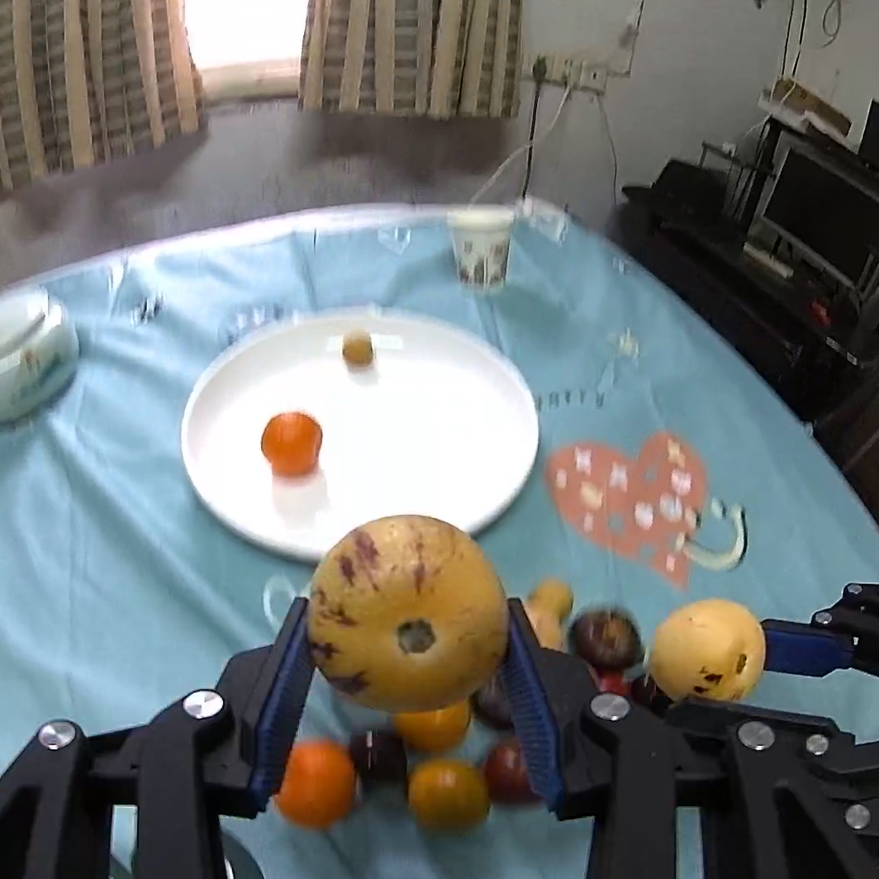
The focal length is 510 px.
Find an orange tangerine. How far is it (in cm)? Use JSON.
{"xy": [292, 444], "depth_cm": 31.7}
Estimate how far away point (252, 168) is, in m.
0.91
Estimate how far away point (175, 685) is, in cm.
24.9
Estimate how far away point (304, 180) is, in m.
0.98
